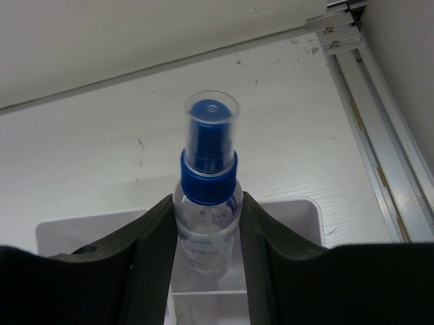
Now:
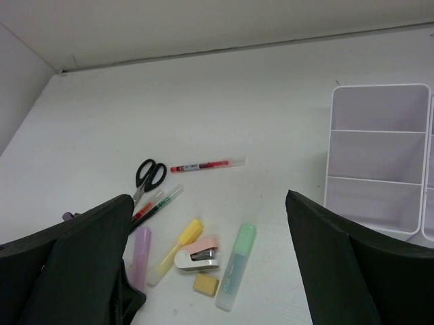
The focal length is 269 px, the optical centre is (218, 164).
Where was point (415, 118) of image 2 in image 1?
hidden
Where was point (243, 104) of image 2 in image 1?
[30, 192]
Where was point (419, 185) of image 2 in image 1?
out of view
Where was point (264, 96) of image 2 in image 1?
[56, 175]
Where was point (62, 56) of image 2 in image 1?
out of view
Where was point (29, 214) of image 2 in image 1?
out of view
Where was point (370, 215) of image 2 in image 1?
out of view
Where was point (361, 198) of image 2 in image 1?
out of view
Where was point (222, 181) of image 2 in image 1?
out of view
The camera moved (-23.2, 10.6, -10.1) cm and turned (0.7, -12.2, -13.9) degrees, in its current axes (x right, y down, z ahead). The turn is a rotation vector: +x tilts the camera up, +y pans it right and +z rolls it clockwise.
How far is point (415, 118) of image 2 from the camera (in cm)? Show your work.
In image 1: hidden, so can't triangulate
Estimated depth ≈ 30.4 cm
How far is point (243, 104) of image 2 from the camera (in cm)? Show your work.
In image 1: (30, 192)
Lens distortion: small
Corrected for the turn = (30, 192) rotated by (-0.7, 12.2, 13.9) degrees = (103, 158)
Parallax in x = 103 - 243 = -140 px
Pixels from centre = 103 - 218 = -115 px
Depth = (focal length * move right - pixels from centre * move ahead) / parallax = (269 * (-23.2) - (-115) * (-10.1)) / (-140) = (-6240.8 - 1161.5) / (-140) = -7402.3 / (-140) = 52.9 cm
